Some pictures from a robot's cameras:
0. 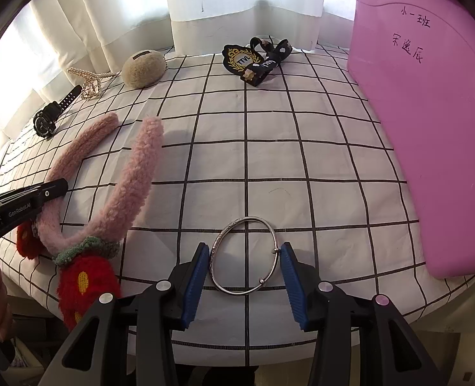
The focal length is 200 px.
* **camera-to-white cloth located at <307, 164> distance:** 153 mm.
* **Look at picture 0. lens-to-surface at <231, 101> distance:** 191 mm.
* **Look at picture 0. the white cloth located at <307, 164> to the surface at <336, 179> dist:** 27 mm.
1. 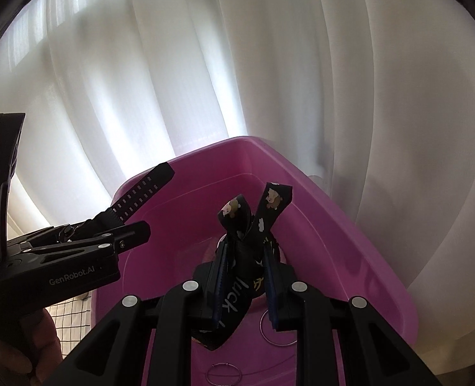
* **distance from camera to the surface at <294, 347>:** 213 mm.
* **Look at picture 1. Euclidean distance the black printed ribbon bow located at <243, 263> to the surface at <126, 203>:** 136 mm.
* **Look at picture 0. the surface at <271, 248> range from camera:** 126 mm.
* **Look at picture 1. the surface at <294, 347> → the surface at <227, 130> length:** 374 mm.
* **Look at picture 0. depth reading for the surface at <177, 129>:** 179 mm.
